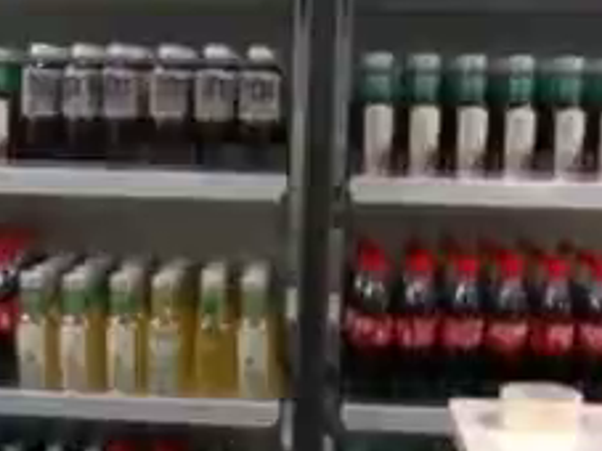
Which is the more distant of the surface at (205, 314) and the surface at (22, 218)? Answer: The surface at (22, 218).
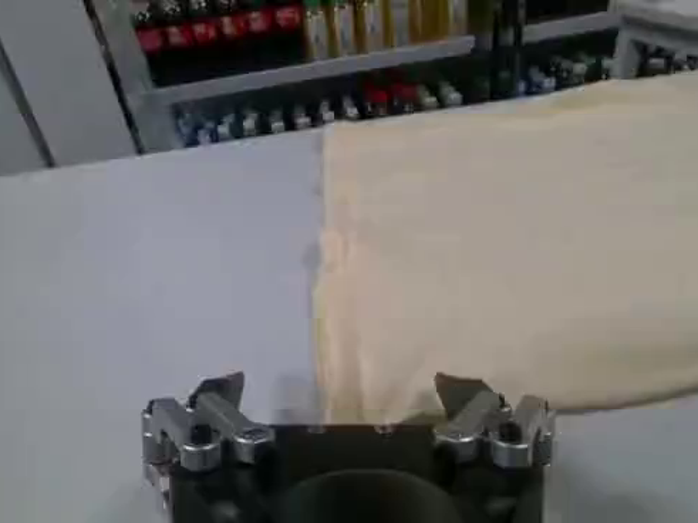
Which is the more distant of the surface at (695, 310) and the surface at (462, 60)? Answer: The surface at (462, 60).
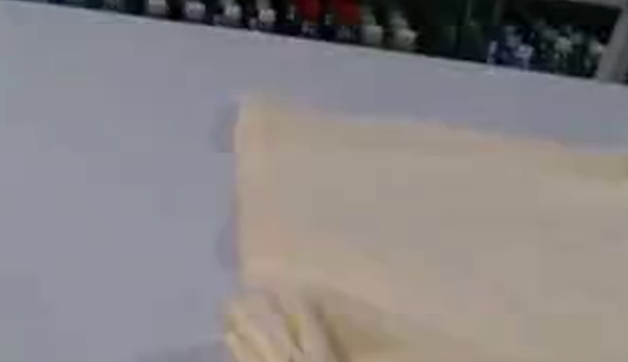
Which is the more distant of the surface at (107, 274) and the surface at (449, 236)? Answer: The surface at (449, 236).
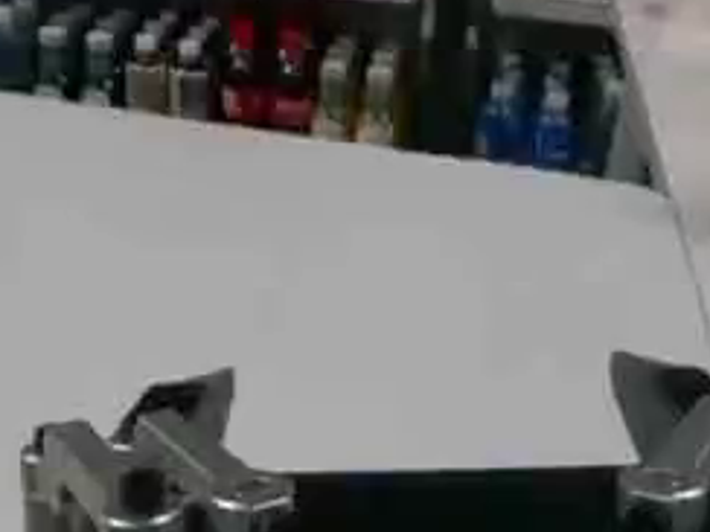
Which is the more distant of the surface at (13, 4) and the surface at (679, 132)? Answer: The surface at (13, 4).
